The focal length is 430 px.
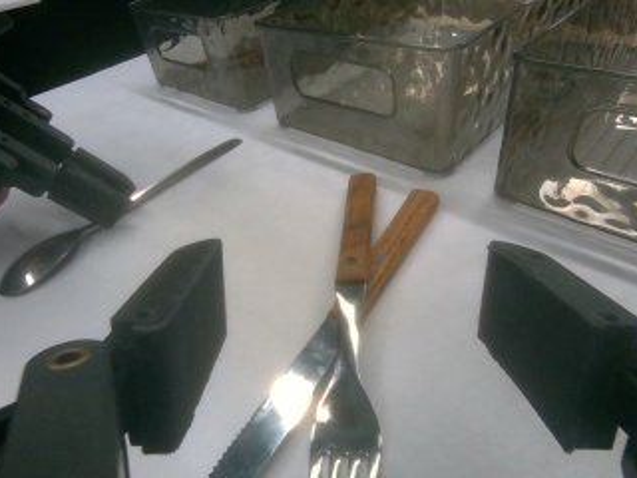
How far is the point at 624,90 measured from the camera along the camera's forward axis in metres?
0.171

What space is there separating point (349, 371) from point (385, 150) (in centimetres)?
15.9

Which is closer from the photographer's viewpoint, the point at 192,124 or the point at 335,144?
the point at 335,144

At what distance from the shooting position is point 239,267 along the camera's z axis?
226 millimetres

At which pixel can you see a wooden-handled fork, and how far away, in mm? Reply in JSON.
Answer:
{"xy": [351, 329], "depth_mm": 177}

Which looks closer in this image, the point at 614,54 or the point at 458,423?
the point at 458,423

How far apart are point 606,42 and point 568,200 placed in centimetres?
16.4

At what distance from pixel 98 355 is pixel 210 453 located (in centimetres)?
11.1

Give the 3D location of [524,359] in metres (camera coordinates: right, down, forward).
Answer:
(0.041, 0.024, 0.087)

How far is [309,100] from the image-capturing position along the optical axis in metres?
0.301

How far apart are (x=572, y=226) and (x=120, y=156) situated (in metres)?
0.311

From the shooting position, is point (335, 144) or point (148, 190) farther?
point (335, 144)

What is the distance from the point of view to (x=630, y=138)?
179mm

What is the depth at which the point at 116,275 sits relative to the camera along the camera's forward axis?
231 mm

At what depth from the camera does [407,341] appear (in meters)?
0.180

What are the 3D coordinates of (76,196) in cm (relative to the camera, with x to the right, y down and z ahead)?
(-13.7, -2.4, 24.2)

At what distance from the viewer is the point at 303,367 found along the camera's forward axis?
0.558 feet

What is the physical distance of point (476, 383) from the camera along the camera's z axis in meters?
0.162
